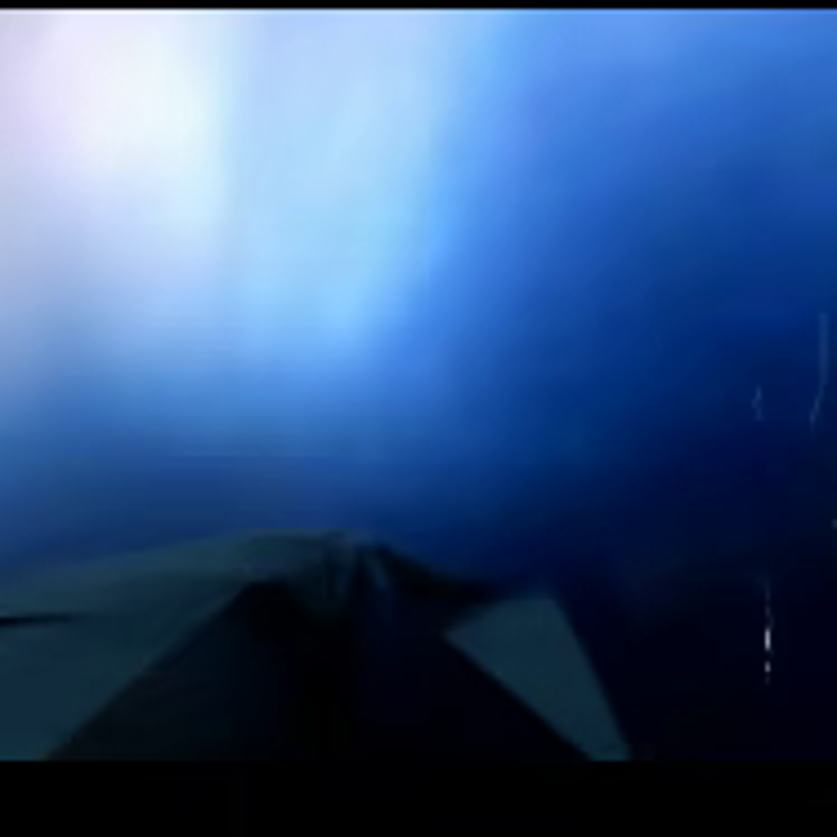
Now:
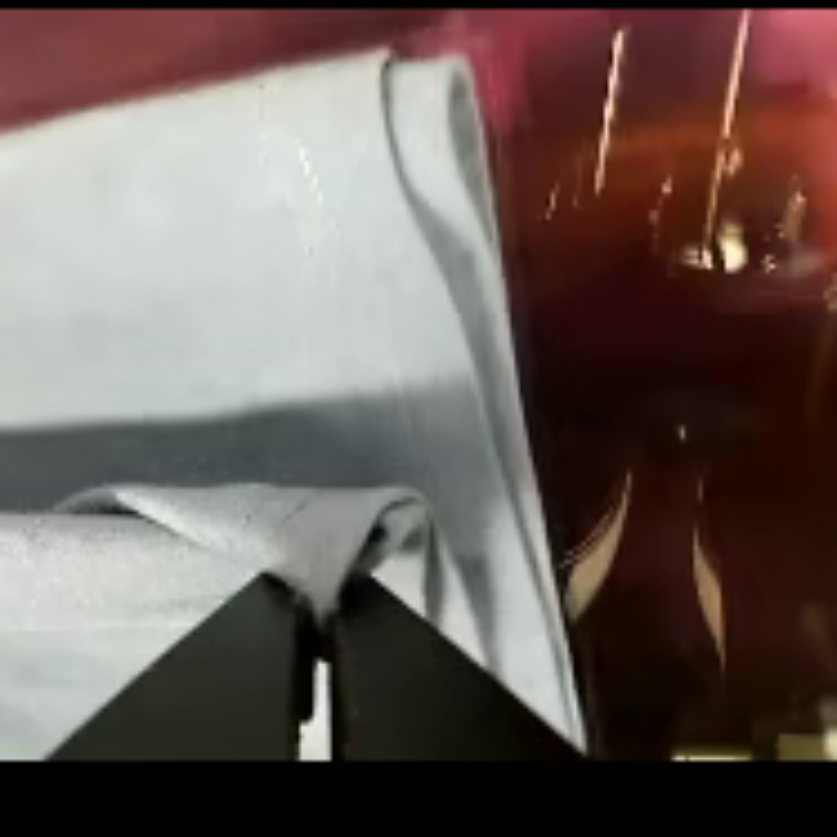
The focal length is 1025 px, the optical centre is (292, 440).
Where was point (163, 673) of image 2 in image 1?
on the gripper
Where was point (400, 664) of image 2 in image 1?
on the gripper
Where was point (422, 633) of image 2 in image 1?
on the gripper
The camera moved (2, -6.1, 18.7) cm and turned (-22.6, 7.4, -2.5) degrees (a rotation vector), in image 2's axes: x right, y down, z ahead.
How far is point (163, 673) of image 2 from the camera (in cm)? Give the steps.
In image 1: it moves with the camera, so can't triangulate
Depth by eye ≈ 11.7 cm
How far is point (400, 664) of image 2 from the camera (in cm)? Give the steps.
In image 1: it moves with the camera, so can't triangulate
Depth by eye ≈ 12.1 cm
